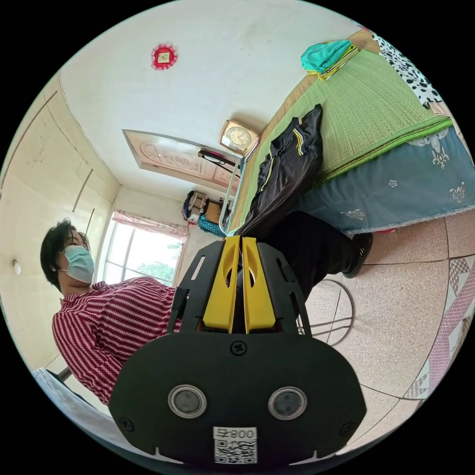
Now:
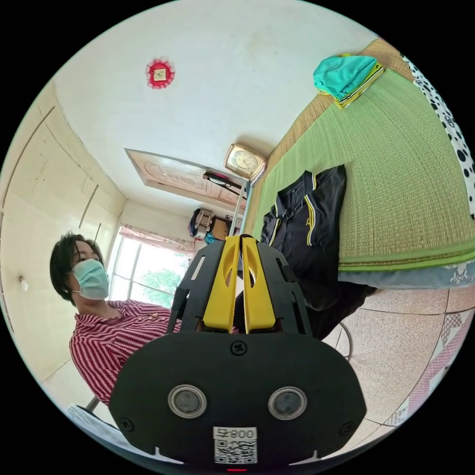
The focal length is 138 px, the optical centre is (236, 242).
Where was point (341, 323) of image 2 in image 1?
[339, 282]
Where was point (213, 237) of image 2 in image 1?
[207, 219]
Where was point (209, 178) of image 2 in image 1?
[203, 156]
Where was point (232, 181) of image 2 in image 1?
[227, 158]
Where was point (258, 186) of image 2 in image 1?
[251, 160]
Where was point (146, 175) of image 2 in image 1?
[141, 158]
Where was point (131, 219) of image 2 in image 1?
[124, 205]
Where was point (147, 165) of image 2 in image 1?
[143, 146]
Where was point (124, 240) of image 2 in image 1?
[118, 226]
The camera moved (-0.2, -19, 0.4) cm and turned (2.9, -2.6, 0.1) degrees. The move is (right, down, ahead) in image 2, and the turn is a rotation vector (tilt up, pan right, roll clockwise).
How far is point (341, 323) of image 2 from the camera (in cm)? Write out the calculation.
Match in image 1: (339, 282)
Lens distortion: too large to triangulate
Depth by eye ≈ 52.8 cm
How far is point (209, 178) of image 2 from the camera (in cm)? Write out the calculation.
Match in image 1: (203, 156)
Lens distortion: too large to triangulate
Depth by eye ≈ 141.5 cm
